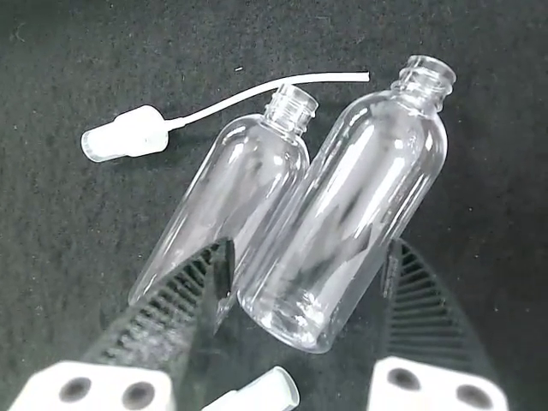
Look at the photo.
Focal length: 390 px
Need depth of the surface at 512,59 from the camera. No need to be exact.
Approx. 0.15 metres
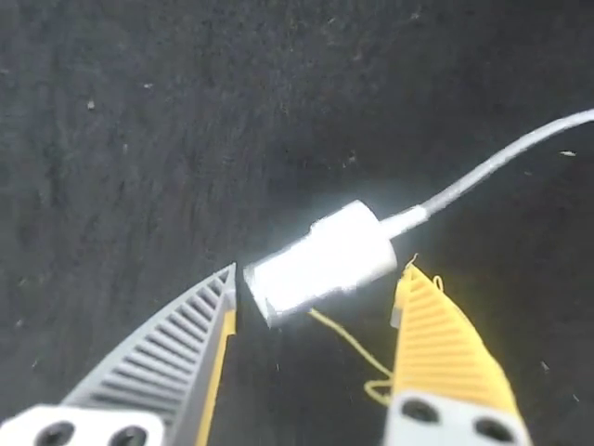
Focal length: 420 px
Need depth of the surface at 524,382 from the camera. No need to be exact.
Approx. 0.17 metres
